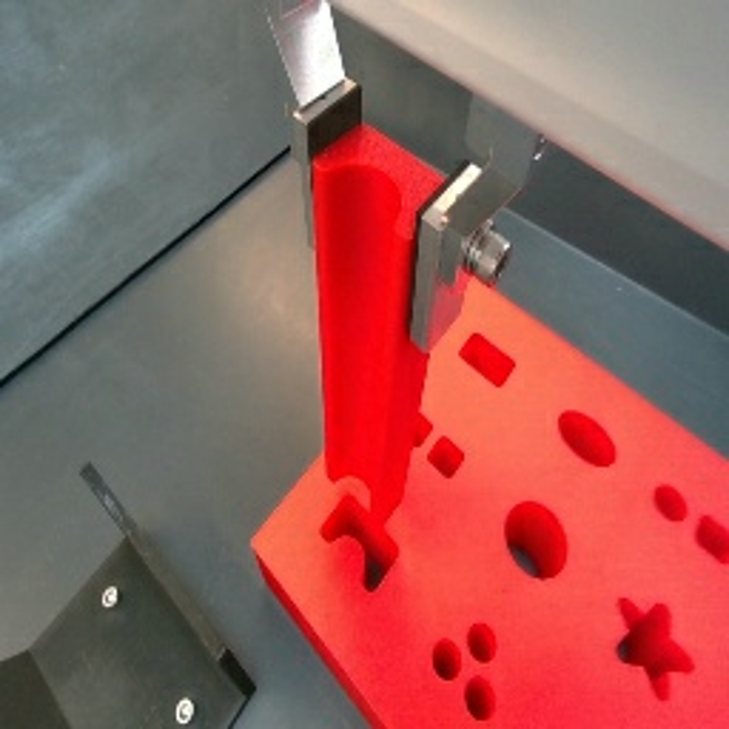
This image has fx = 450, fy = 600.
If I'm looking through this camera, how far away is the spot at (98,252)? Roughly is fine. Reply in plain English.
The distance between the lens and the spot at (98,252) is 0.41 meters.
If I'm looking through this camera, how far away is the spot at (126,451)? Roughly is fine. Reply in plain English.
The distance between the lens and the spot at (126,451) is 0.34 meters.
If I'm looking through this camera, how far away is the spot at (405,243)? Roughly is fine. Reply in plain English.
The distance between the lens and the spot at (405,243) is 0.12 meters.
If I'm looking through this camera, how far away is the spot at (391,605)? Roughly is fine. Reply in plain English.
The distance between the lens and the spot at (391,605) is 0.24 meters.
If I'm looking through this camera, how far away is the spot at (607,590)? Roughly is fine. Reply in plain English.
The distance between the lens and the spot at (607,590) is 0.24 meters.
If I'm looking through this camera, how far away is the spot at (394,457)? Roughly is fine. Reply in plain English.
The distance between the lens and the spot at (394,457) is 0.19 meters.
